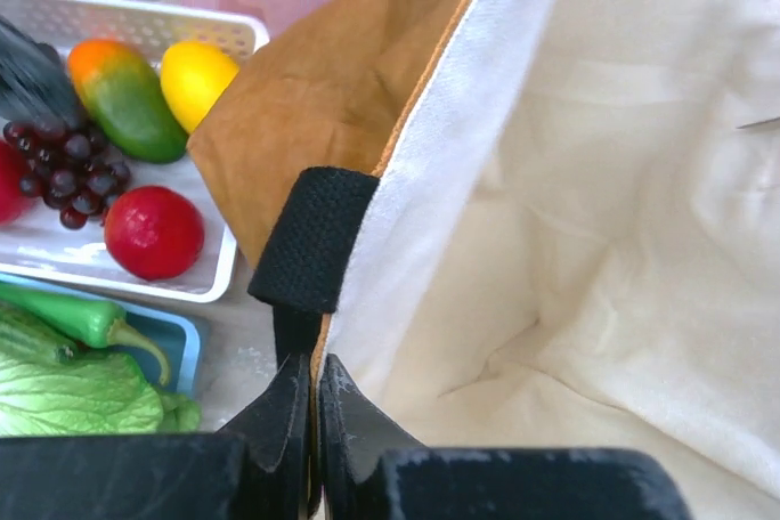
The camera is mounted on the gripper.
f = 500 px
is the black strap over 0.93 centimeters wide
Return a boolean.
True
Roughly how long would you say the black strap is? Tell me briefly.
The estimated length of the black strap is 3.8 centimeters.
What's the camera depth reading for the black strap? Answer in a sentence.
The distance between the camera and the black strap comes out to 12.4 centimeters.
